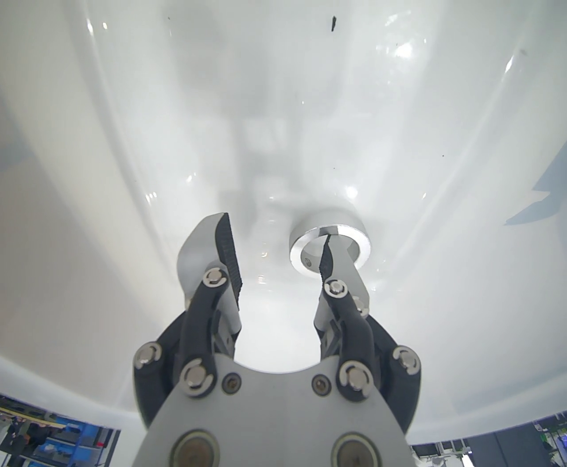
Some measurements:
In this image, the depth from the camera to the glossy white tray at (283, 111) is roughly 0.09 meters.
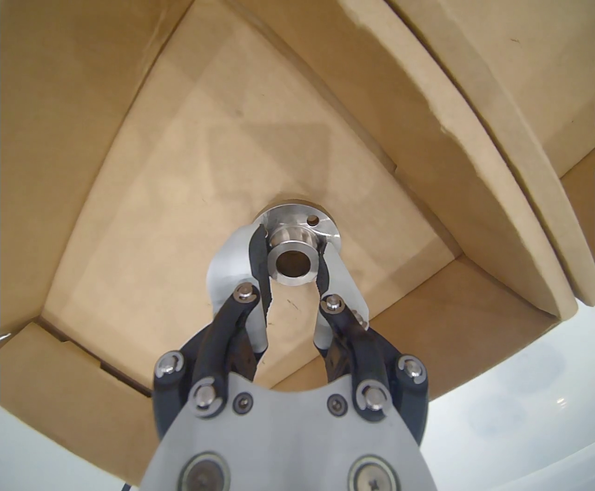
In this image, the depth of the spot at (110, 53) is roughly 0.09 meters.
